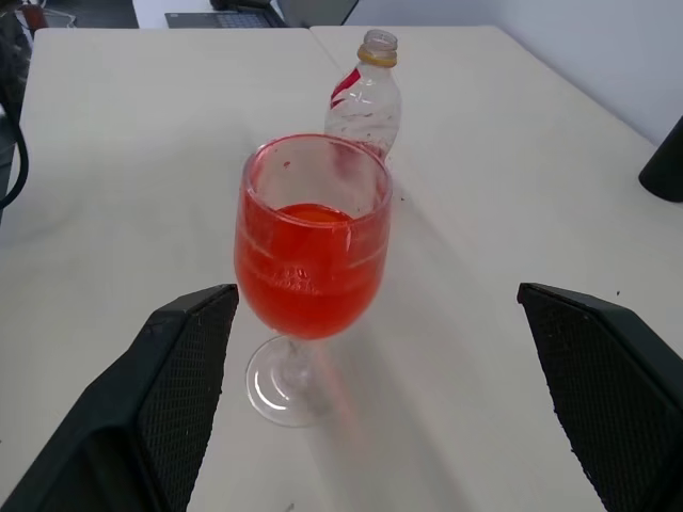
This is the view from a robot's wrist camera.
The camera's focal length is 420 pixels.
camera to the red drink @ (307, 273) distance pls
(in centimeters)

16.7 centimeters

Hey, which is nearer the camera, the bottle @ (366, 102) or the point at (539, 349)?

the point at (539, 349)

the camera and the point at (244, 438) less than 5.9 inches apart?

nope

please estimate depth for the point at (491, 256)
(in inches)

15.3 inches

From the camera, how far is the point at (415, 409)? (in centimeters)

28.1 centimeters

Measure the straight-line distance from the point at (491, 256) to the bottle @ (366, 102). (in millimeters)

179 millimeters

